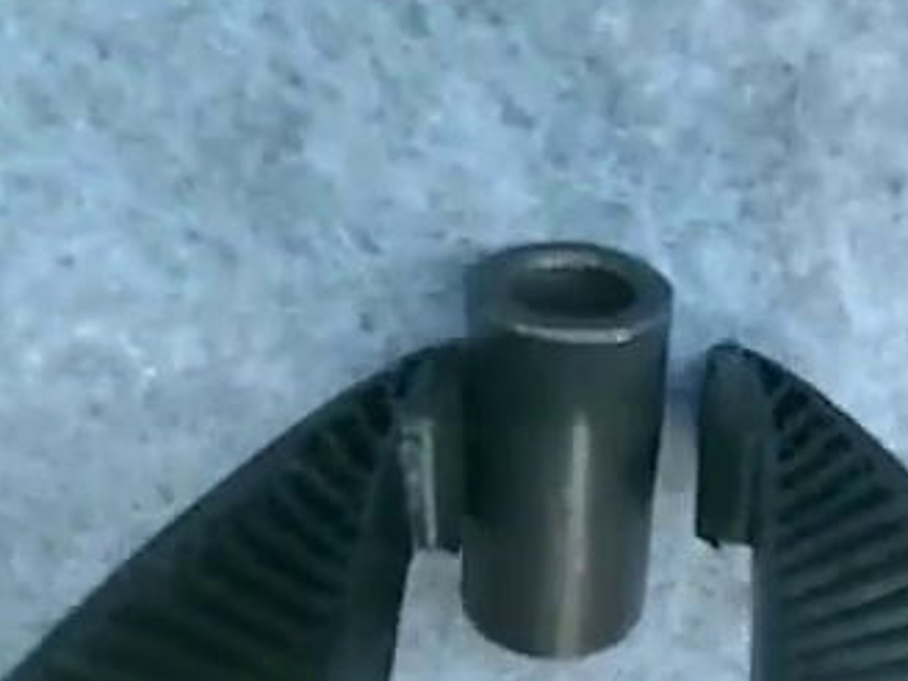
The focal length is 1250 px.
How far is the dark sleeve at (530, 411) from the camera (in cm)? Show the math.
True span ≈ 3.7 cm
Endpoints: (505, 645), (549, 244)
Span in the image = sqrt((549 - 505)^2 + (645 - 244)^2) = 403 px
Depth = focal length * true span / span in the image = 1250 * 3.7 / 403 = 11.5 cm
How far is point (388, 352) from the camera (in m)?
0.118
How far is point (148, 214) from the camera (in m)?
0.112
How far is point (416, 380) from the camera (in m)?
0.109
